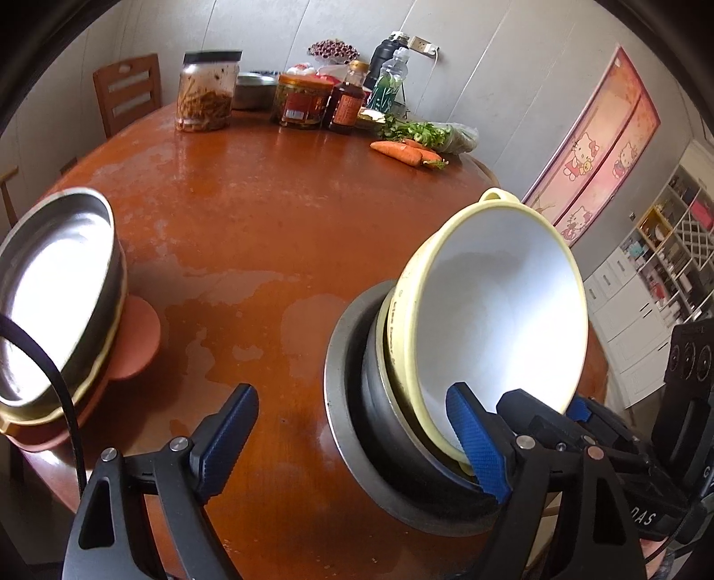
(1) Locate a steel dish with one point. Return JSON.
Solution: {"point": [254, 89]}
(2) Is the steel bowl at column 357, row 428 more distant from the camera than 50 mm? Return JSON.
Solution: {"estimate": true}
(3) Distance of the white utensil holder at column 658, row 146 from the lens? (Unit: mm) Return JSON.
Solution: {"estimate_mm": null}
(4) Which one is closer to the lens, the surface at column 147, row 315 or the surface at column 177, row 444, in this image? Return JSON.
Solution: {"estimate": "surface at column 177, row 444"}
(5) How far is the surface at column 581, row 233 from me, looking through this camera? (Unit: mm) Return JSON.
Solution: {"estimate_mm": 1676}
